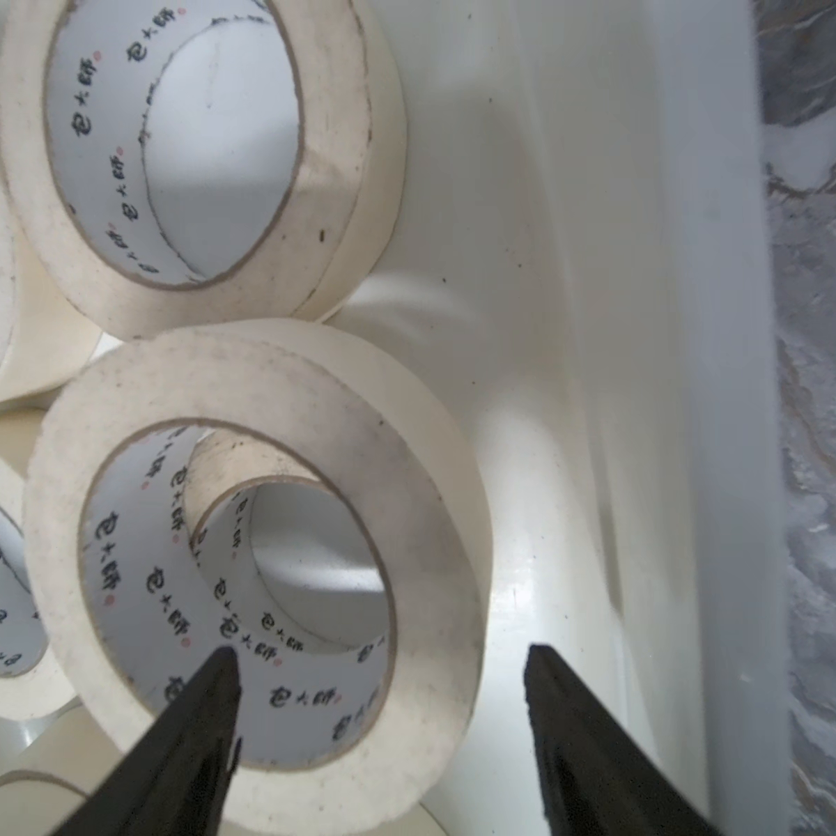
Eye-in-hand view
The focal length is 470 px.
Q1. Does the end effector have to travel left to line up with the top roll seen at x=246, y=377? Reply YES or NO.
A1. YES

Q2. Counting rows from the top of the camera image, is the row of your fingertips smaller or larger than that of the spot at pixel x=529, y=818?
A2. smaller

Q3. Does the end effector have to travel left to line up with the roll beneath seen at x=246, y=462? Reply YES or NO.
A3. YES

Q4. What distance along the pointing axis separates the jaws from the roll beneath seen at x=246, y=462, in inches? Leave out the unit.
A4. 2.0

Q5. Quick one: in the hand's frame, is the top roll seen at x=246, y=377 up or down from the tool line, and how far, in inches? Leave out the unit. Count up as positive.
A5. 2.1

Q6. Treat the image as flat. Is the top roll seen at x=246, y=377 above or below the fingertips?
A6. above

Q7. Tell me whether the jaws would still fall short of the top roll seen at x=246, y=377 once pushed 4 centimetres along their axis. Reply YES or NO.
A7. NO

